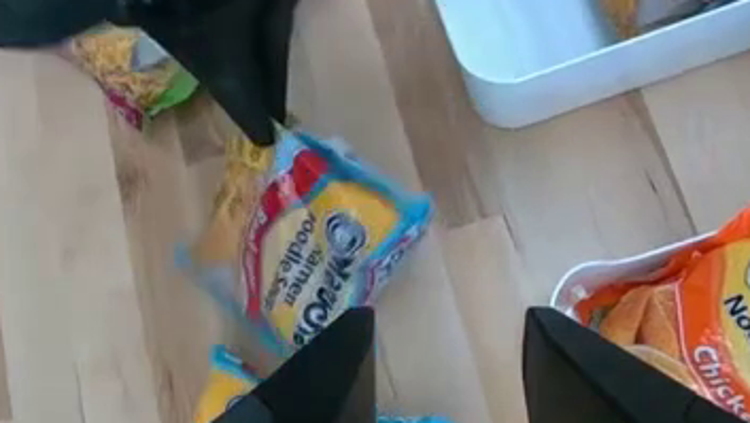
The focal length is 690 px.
On a round trip from its current spot to the green packet @ <115, 54> and back, does the gripper's outbound leg head left in the camera view?
A. no
B. yes
B
Which direction, right or left, would you tug the green packet @ <115, 54> to get it nearer the middle of the image?
A. left
B. right
B
